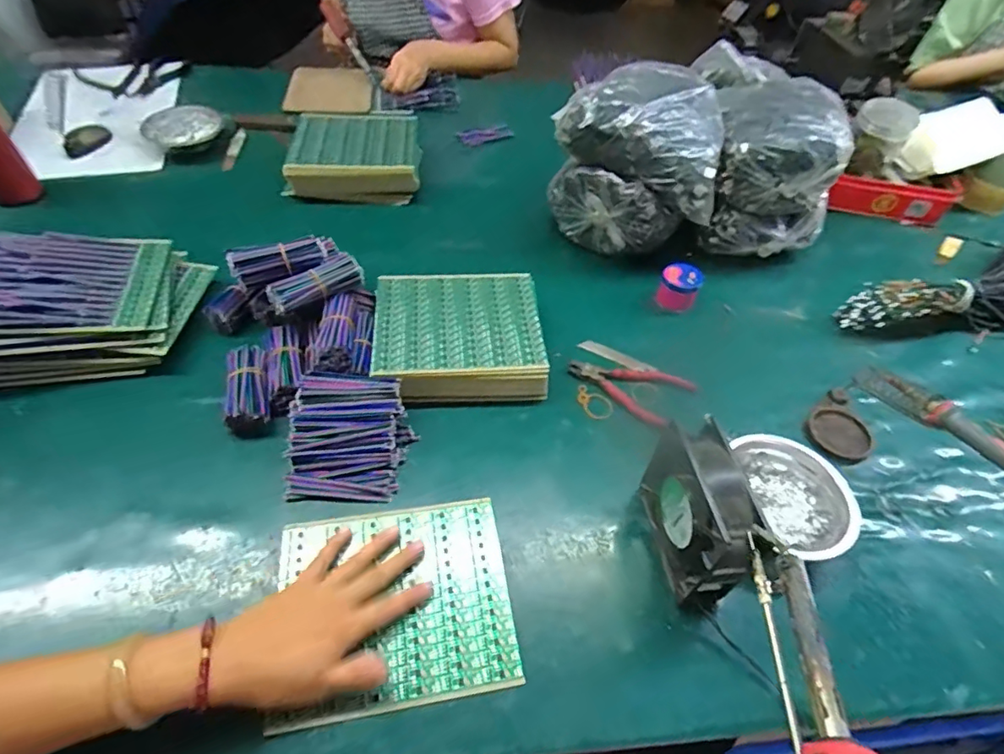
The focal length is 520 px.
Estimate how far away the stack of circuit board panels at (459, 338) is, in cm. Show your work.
Edges: (373, 338), (544, 338)
True span ≈ 21.0 cm
Span in pixels = 544 - 373 = 171 px
Depth = focal length × true span / span in pixels = 520 × 21.0 / 171 = 63.9 cm
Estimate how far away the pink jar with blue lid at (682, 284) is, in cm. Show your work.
Edges: (687, 263), (672, 311)
True span ≈ 6.9 cm
Span in pixels = √((687 - 672)² + (311 - 263)²) = 50 px
Depth = focal length × true span / span in pixels = 520 × 6.9 / 50 = 71.8 cm
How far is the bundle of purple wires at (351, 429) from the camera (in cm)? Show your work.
Edges: (288, 437), (417, 437)
True span ≈ 13.3 cm
Span in pixels = 417 - 288 = 129 px
Depth = focal length × true span / span in pixels = 520 × 13.3 / 129 = 53.6 cm
